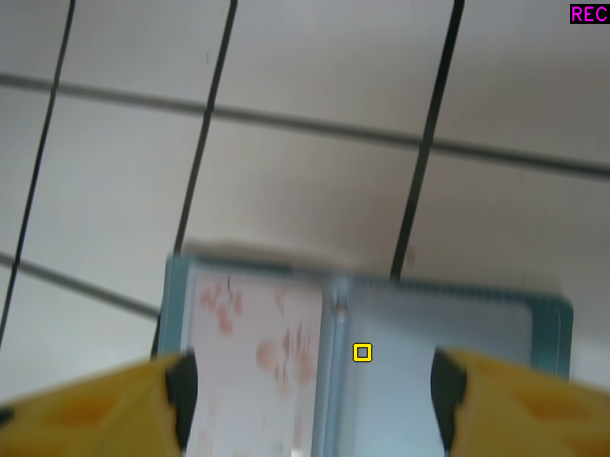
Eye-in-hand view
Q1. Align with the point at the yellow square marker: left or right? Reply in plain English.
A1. Should be right.

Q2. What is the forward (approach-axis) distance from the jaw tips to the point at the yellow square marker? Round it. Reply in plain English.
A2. About 4 cm along the axis.

